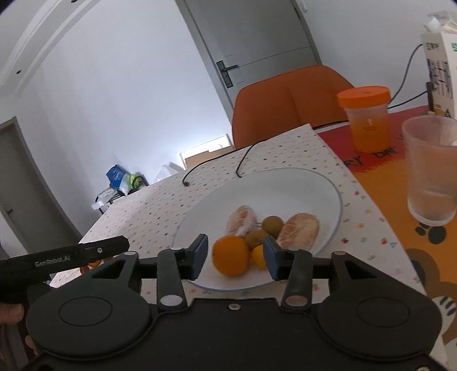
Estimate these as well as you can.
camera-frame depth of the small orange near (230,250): 0.21 m.
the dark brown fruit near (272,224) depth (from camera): 0.23 m.
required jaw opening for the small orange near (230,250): 0.04 m.
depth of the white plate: 0.29 m.
